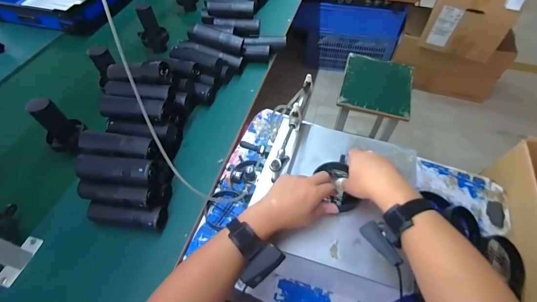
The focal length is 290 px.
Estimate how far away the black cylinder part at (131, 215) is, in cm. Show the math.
Edges: (86, 214), (167, 219)
Real span ≈ 18.3 cm
Apparent span = √((167 − 86)² + (219 − 214)²) = 81 px
Distance = focal length × real span / apparent span = 290 × 18.3 / 81 = 65.5 cm
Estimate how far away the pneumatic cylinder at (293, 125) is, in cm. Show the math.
Edges: (307, 74), (271, 181)
Real span ≈ 23.7 cm
Apparent span = √((307 − 271)² + (181 − 74)²) = 113 px
Distance = focal length × real span / apparent span = 290 × 23.7 / 113 = 60.8 cm
